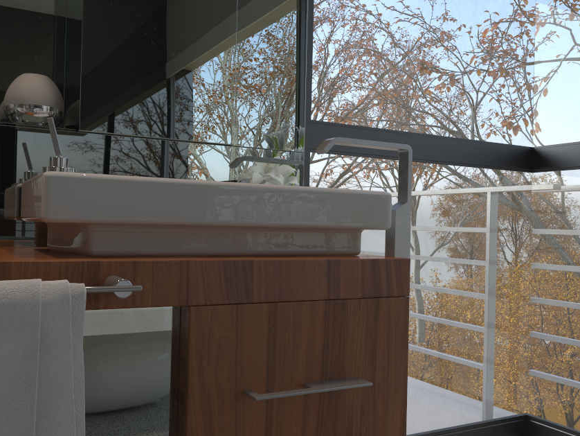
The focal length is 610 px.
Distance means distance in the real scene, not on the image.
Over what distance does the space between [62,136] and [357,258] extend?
29.3 inches

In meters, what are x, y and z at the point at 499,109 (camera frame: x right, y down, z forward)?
(1.60, -0.83, 4.68)

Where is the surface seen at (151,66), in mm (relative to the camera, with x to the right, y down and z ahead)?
(-342, -374, 1522)

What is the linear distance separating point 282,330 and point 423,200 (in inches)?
136

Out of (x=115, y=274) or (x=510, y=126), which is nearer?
(x=115, y=274)

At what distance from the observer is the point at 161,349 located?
3.70 feet

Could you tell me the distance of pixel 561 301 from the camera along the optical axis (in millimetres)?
6776

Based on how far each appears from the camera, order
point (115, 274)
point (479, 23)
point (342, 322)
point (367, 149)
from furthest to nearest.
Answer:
point (479, 23) > point (367, 149) > point (342, 322) > point (115, 274)

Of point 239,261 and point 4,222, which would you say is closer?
point 239,261

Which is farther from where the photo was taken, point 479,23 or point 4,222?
point 479,23

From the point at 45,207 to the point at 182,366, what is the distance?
37 centimetres

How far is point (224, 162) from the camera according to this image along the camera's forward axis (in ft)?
5.37

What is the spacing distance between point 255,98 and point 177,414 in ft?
2.90

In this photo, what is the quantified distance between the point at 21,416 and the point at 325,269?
611 millimetres

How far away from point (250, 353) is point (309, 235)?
313 mm

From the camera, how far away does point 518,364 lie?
110 feet

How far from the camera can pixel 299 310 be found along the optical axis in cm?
121

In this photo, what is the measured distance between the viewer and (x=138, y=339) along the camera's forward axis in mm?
1105

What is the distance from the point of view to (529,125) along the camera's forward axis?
4.81 meters

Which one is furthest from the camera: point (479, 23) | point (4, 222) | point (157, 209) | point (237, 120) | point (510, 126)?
point (510, 126)

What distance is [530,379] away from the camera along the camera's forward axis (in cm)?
3554

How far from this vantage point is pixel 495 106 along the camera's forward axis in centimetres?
473

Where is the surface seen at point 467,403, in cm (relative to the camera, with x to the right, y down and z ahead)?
(196, 205, 676)
